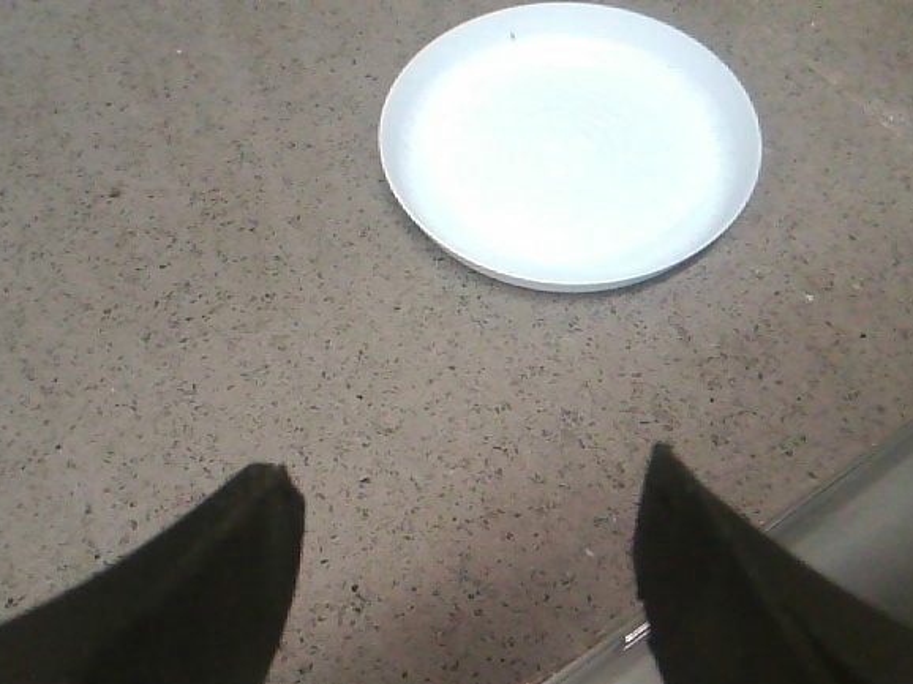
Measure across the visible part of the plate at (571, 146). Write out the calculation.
Actual span ≈ 18.2 cm
Edges: (379, 146), (760, 146)
Span in the image = 760 − 379 = 381 px
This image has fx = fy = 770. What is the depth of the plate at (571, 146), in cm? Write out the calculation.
Depth = focal length × actual span / span in the image = 770 × 18.2 / 381 = 36.8 cm
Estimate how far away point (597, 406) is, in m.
0.32
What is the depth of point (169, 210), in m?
0.38
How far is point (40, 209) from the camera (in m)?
0.38
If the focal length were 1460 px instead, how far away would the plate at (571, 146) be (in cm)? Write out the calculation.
Depth = focal length × actual span / span in the image = 1460 × 18.2 / 381 = 69.7 cm
